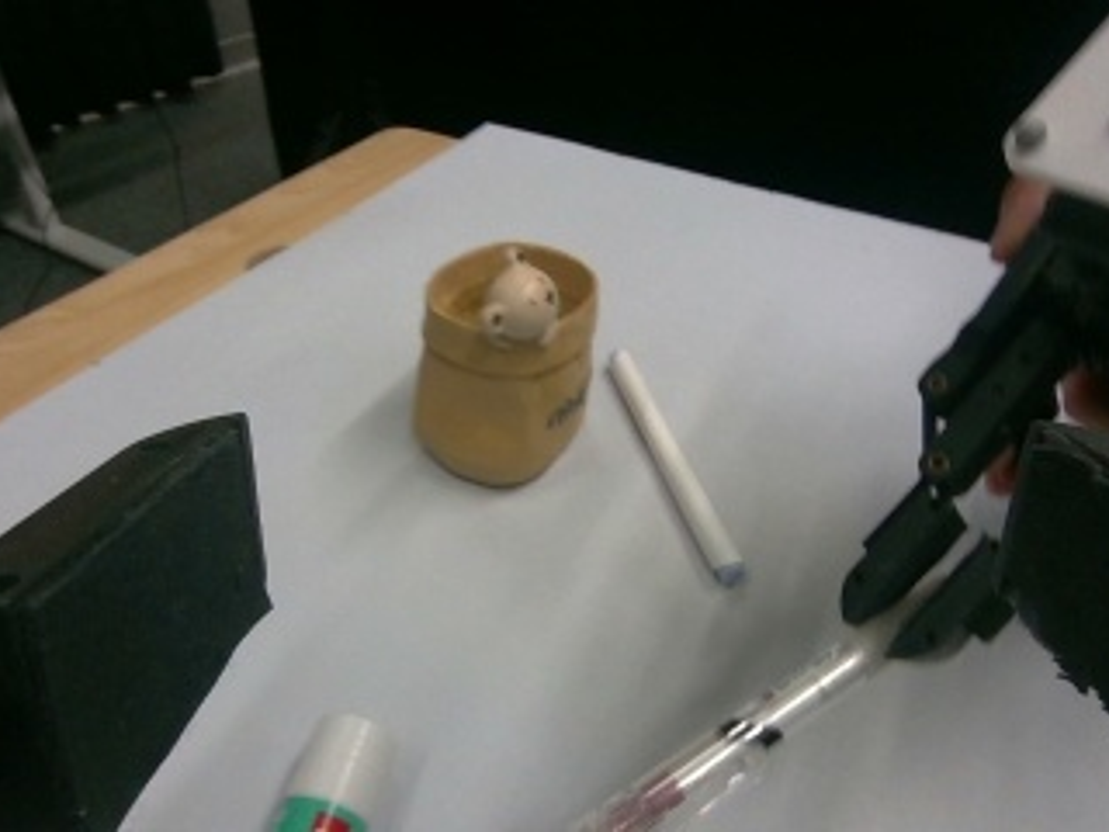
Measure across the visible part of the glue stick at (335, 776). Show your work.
Real size ≈ 2.7 cm
Opposite edges: (295, 767), (386, 789)
Apparent size = √((386 − 295)² + (789 − 767)²) = 94 px
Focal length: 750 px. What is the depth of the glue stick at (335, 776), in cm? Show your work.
Depth = focal length × real size ÷ apparent size = 750 × 2.7 ÷ 94 = 21.5 cm
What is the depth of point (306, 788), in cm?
20.7
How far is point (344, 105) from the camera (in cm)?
146.9
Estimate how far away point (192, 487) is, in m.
0.075
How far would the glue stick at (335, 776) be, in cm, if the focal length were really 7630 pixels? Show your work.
Depth = focal length × real size ÷ apparent size = 7630 × 2.7 ÷ 94 = 219.2 cm
